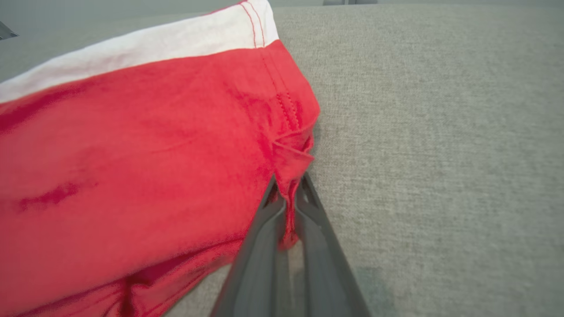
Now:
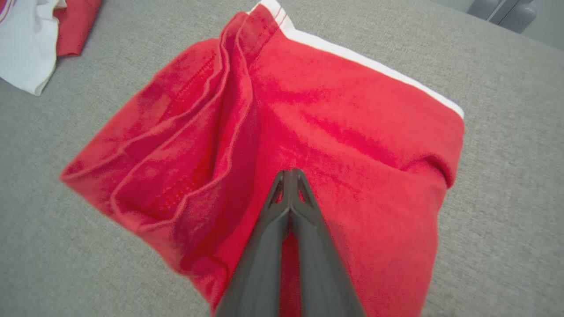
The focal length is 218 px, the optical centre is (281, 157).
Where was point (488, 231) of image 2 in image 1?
hidden
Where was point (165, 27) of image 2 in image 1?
out of view
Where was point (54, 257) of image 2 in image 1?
out of view
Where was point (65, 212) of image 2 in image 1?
out of view
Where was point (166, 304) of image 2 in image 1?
out of view
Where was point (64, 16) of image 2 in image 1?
out of view
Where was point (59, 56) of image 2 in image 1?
out of view
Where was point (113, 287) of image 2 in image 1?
out of view
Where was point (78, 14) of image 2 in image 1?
out of view
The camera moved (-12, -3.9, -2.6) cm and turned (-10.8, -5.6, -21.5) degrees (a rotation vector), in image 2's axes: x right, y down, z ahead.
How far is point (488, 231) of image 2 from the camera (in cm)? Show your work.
Same point in image 1: hidden, so can't triangulate
Estimated depth ≈ 12.5 cm
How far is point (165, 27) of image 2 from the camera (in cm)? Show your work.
Same point in image 1: out of view, so can't triangulate
Estimated depth ≈ 21.0 cm
